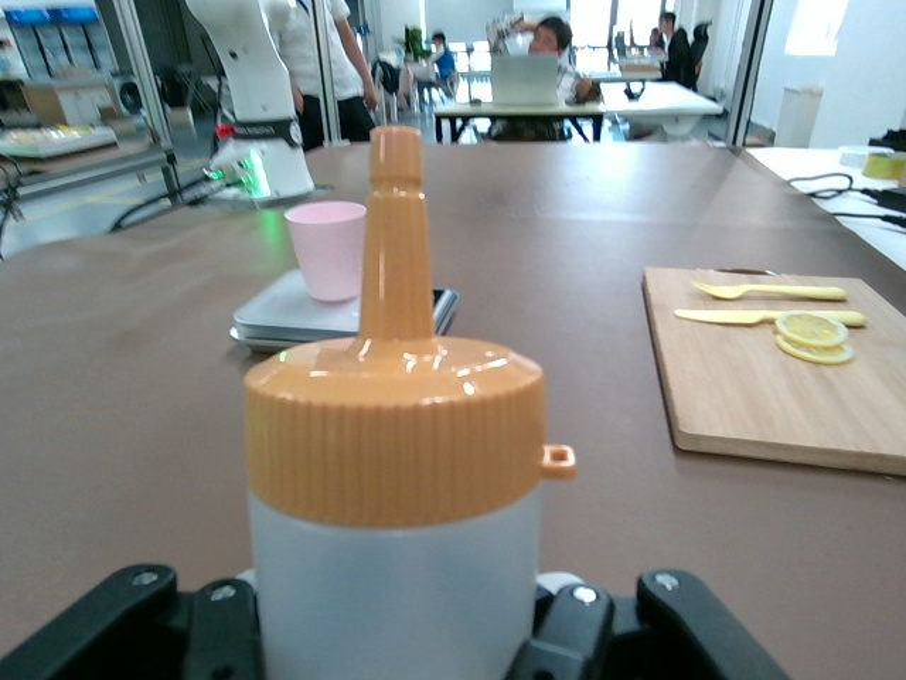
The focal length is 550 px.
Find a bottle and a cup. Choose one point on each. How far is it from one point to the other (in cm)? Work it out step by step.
Bottle: at (401, 459), depth ≈ 7.4 cm
Cup: at (326, 230), depth ≈ 49.4 cm
Difference across the image ≈ 16.1 cm
Depth difference = 49.4 − 7.4 = 42.0 cm
Distance = √(difference across the image² + depth difference²) = √(16.1² + 42.0²) = 45.0 cm
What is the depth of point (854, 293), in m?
0.575
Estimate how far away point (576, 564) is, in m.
0.307
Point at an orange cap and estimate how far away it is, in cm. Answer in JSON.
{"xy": [398, 425], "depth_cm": 7.4}
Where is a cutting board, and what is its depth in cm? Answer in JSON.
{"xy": [741, 397], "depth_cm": 41.7}
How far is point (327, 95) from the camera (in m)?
1.649
